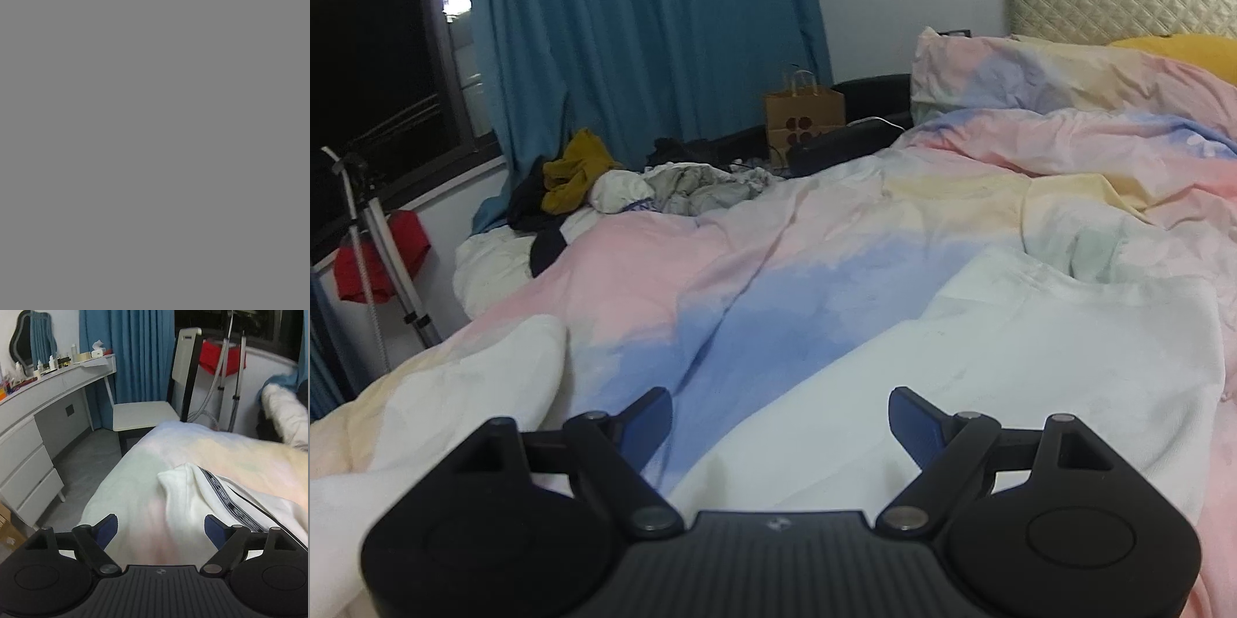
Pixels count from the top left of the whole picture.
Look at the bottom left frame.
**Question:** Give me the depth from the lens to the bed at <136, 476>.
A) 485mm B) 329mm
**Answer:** B) 329mm

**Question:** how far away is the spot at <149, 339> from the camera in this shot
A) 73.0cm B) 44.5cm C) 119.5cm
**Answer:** C) 119.5cm

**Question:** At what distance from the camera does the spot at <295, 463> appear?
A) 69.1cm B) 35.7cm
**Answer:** B) 35.7cm

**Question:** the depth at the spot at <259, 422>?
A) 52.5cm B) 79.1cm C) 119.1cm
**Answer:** C) 119.1cm

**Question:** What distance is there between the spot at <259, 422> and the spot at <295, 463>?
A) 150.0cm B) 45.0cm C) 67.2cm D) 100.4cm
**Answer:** D) 100.4cm

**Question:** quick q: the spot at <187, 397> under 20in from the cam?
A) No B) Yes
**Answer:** A) No

